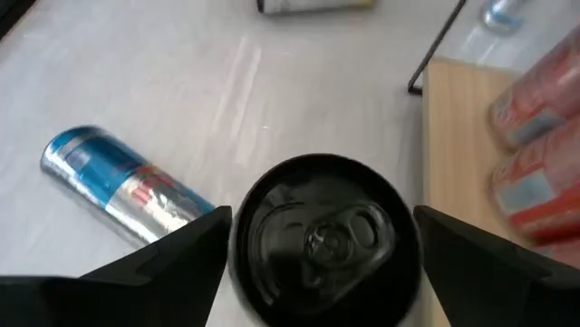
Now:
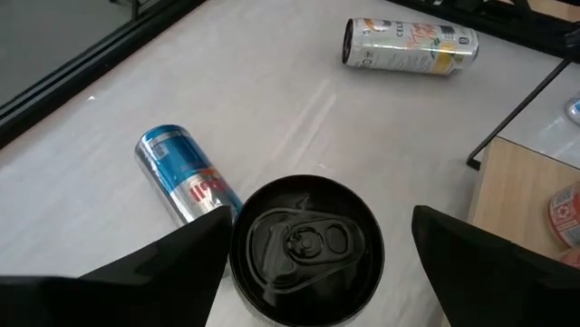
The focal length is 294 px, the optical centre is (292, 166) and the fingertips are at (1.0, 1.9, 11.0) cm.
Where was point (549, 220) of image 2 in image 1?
[493, 127]
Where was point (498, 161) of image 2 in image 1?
[439, 82]
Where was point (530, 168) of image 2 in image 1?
[467, 82]
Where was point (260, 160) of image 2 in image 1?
[199, 141]
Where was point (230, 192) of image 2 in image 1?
[179, 185]
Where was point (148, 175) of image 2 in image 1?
[67, 192]
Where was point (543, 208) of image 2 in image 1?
[485, 116]
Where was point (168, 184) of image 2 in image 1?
[99, 197]
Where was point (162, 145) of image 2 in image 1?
[78, 152]
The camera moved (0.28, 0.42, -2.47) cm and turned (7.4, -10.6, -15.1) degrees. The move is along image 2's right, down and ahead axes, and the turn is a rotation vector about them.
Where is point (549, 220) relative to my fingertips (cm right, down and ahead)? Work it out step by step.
Same point in image 1: (493, 127)
Lens distortion: small
Without the rotation = (493, 127) rotated by (-7.4, 10.6, 15.1) degrees = (585, 232)
Disparity in x = 585 - 549 = 36 px
Pixels from centre = 585 - 292 = 293 px
Depth = (focal length · move right - pixels from centre · move ahead) / disparity = (294 · 0.28 - 293 · (-2.47)) / 36 = (82.32 - (-723.71)) / 36 = 806.03 / 36 = 22.4 cm
Right of the camera ≈ 19.8 cm
Down from the camera ≈ 4.1 cm
Offset = (right, down, depth) - fingertips = (19.8, 4.1, 22.4) - (1.0, 1.9, 11.0) = (18.8, 2.2, 11.4) cm
Between the fingers? no
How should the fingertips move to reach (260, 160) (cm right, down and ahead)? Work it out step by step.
Same point in image 1: (199, 141)
Lens distortion: small
Without the rotation = (199, 141) rotated by (-7.4, 10.6, 15.1) degrees = (260, 164)
Disparity in y = 164 - 160 = 4 px, too small to triangulate
Depth by eye ≈ 31.1 cm
Right of the camera = (x - centre x) · depth / focal length = (260 - 292) · 31.1 / 294 = -3.4 cm
Down from the camera = (y - centre y) · depth / focal length = (160 - 166) · 31.1 / 294 = -0.6 cm
Offset = (right, down, depth) - fingertips = (-3.4, -0.6, 31.1) - (1.0, 1.9, 11.0) = (-4.4, -2.5, 20.1) cm
Between the fingers? no
